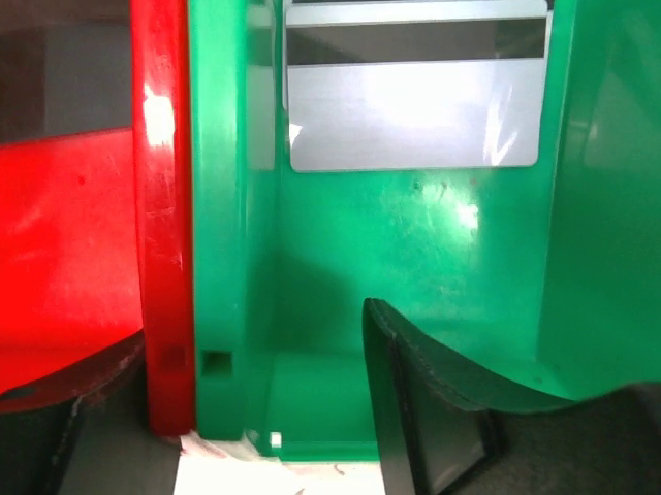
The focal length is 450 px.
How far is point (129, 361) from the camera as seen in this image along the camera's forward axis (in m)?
0.088

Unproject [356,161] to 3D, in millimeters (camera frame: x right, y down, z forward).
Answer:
(9, -30, 159)

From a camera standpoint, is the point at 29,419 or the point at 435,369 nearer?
the point at 29,419

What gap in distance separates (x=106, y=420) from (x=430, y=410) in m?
0.054

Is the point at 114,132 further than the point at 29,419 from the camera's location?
Yes

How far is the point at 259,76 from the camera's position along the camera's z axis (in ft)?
0.346

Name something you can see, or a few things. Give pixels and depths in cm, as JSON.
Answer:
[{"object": "silver-grey card", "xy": [415, 114], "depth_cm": 15.7}, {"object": "black card", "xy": [30, 84], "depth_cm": 15.1}, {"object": "green bin", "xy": [381, 259], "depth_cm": 16.7}, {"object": "red bin", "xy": [20, 249], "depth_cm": 16.0}]

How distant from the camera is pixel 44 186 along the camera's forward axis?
15.7 cm

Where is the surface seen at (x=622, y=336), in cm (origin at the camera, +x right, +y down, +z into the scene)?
(9.0, 2.8, 14.1)

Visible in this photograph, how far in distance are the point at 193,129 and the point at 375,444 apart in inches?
3.73

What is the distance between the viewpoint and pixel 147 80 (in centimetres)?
8.0

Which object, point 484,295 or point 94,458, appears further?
point 484,295

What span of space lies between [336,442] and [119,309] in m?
0.097

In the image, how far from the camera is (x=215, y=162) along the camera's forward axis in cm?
8.4

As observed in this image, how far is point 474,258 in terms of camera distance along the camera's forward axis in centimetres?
16.8

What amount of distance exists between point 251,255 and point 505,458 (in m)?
0.062

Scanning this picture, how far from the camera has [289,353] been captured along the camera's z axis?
0.550 feet

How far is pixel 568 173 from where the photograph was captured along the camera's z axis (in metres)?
0.160
